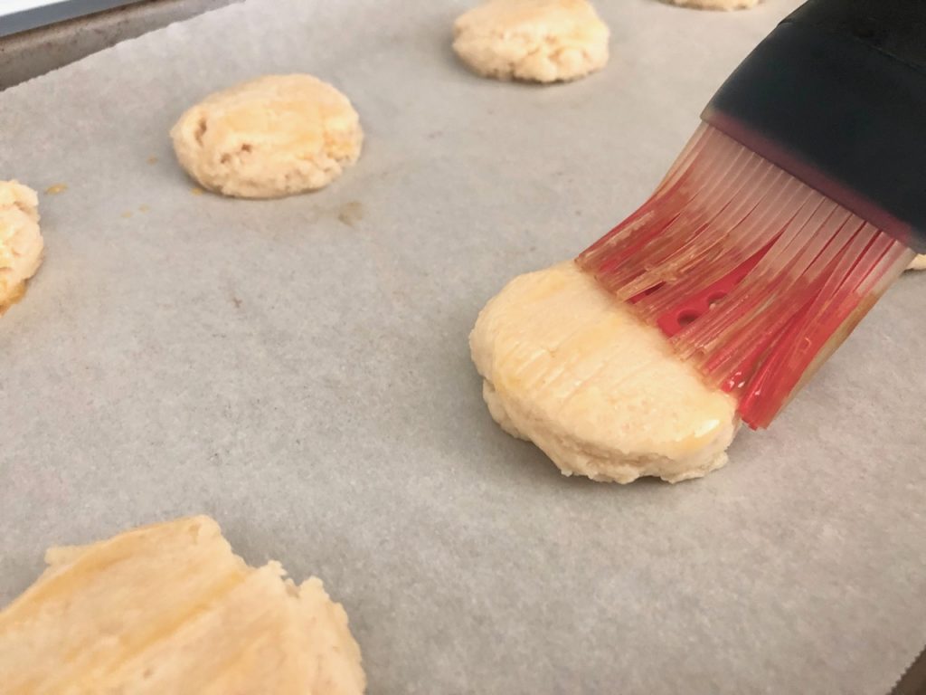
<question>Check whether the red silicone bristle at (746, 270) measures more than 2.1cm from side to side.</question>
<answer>Yes</answer>
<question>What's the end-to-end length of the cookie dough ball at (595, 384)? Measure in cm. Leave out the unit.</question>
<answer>4.7</answer>
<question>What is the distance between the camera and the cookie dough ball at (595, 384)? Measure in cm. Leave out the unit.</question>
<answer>20.0</answer>
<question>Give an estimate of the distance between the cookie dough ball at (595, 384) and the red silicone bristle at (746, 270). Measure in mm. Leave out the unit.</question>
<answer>32</answer>
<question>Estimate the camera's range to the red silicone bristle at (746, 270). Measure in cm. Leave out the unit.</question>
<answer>20.5</answer>
